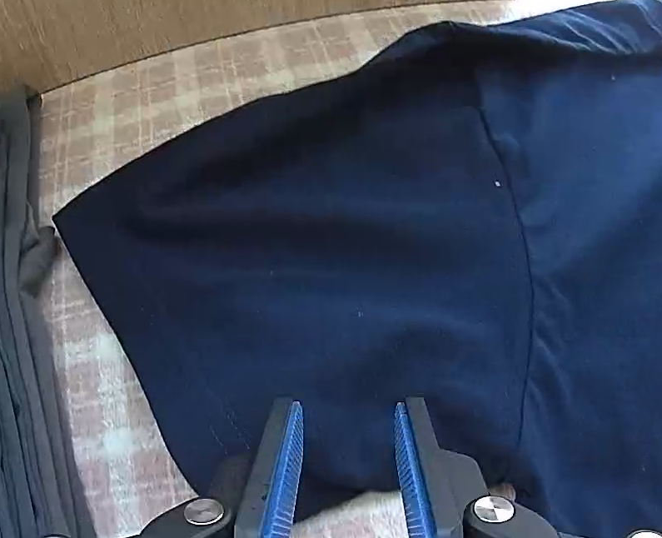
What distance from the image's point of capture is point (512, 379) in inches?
6.66

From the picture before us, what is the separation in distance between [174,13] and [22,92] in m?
0.096

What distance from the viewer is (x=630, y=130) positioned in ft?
0.710

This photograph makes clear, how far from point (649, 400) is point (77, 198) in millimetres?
249

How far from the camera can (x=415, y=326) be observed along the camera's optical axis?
0.177 metres

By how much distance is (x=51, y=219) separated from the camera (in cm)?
21.4

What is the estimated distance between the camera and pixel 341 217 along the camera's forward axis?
19.6cm

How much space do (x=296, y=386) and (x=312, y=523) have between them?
48 millimetres

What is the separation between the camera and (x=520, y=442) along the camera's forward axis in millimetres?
159

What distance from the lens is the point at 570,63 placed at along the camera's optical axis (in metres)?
0.232

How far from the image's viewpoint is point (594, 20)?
0.245 m

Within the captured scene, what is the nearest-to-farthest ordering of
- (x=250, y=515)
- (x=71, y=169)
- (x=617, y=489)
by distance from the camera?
(x=250, y=515), (x=617, y=489), (x=71, y=169)

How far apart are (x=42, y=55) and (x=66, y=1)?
37mm

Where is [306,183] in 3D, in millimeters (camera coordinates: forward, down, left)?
(201, -34, 10)

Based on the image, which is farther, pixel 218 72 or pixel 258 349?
pixel 218 72

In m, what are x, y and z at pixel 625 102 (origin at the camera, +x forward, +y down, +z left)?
(0.225, -0.088, -0.152)

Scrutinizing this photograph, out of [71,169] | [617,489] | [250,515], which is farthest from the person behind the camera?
[71,169]

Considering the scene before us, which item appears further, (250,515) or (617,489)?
(617,489)

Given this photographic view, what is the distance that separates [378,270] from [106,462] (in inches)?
4.91

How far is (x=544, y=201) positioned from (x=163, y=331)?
0.525 feet

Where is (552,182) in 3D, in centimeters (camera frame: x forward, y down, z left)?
(20.4, -3.7, -9.5)

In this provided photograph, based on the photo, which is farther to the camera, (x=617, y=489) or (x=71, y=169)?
(x=71, y=169)

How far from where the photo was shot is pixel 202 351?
17.6 cm
